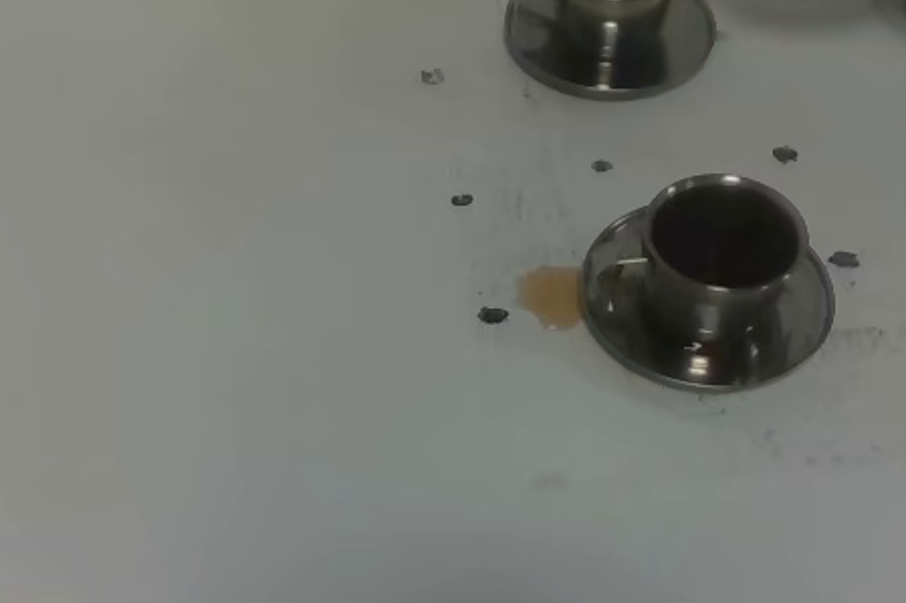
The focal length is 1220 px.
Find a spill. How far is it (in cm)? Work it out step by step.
Location: (549, 287)
Edge pixels: (519, 297), (578, 297)
Size in the image = 578 - 519 = 59 px
Actual size ≈ 2.2 cm
Depth = focal length * actual size / size in the image = 1220 * 2.2 / 59 = 45.5 cm
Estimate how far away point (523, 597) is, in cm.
38.7
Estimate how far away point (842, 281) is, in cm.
47.0
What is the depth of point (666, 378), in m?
0.431
